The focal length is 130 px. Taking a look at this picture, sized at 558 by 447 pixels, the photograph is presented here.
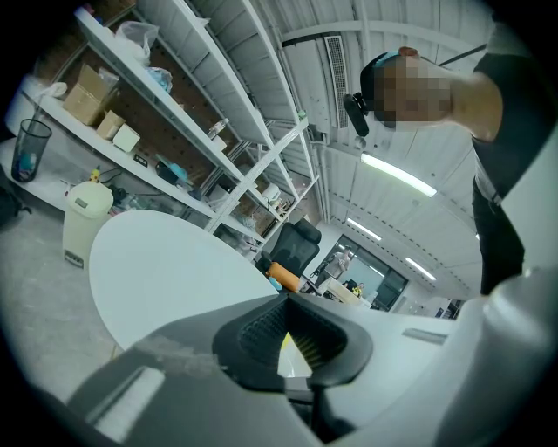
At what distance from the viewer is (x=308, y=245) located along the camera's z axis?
1458 mm

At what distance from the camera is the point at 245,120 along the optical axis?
0.94 metres

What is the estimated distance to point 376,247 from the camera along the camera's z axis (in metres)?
4.40

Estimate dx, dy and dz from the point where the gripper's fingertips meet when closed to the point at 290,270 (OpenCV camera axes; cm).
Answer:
(8.5, 42.2, 125.6)

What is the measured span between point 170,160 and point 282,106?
1260 mm

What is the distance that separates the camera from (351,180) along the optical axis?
2762 millimetres

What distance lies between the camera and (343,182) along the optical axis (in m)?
3.05

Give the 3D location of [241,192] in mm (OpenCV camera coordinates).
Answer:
(-378, -315, 1191)

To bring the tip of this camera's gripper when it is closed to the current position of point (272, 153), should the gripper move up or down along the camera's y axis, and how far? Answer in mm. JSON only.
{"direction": "up", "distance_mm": 757}

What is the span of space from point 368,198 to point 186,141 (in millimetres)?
3586

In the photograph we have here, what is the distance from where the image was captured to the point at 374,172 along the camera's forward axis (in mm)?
2127

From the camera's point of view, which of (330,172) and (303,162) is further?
(330,172)

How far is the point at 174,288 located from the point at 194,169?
61.08 inches

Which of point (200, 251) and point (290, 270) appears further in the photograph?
point (290, 270)

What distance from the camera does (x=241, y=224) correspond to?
5.333 feet

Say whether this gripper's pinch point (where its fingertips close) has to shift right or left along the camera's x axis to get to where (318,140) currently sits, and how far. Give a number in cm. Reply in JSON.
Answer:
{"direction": "right", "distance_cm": 64.0}

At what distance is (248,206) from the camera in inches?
85.70

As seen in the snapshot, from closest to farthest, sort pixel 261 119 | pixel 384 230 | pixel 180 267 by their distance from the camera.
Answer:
1. pixel 180 267
2. pixel 261 119
3. pixel 384 230

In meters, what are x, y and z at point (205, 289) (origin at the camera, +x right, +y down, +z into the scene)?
(-0.149, 0.124, 0.220)

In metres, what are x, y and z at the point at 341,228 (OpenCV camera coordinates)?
(2.480, 0.103, 5.241)

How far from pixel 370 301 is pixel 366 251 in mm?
1997

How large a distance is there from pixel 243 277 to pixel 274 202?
1.47 metres

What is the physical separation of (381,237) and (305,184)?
2847 millimetres

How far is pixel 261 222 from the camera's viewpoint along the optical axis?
2634mm

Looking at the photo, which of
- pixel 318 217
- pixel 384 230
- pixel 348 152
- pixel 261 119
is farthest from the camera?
pixel 318 217

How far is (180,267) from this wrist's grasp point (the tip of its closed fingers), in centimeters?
23.5

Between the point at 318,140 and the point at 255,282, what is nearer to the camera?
the point at 255,282
